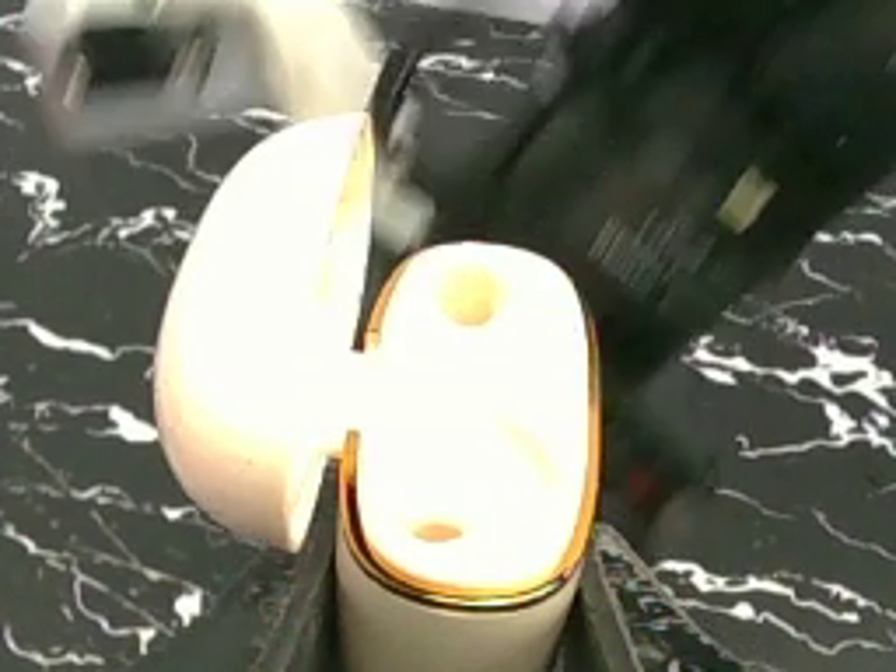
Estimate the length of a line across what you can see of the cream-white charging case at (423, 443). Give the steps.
Actual span ≈ 5.1 cm
Edges: (219, 189), (561, 614)
Span in pixels = √((561 - 219)² + (614 - 189)²) = 546 px
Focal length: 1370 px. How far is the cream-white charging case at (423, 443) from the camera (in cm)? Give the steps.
Distance from the camera = focal length × actual span / span in pixels = 1370 × 5.1 / 546 = 12.8 cm
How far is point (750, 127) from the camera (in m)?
0.230
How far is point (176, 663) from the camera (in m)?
0.101
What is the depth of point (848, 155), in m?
0.233
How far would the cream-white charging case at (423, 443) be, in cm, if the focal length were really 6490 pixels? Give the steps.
Distance from the camera = focal length × actual span / span in pixels = 6490 × 5.1 / 546 = 60.6 cm
